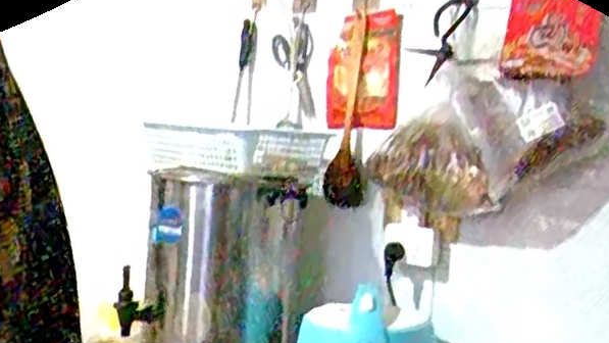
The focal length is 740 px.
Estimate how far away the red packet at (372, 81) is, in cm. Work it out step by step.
Edge pixels: (375, 11), (369, 129)
True span ~ 21.8 cm
Span in pixels = sqrt((375 - 369)**2 + (129 - 11)**2) = 118 px
Distance = focal length * true span / span in pixels = 740 * 21.8 / 118 = 136.7 cm
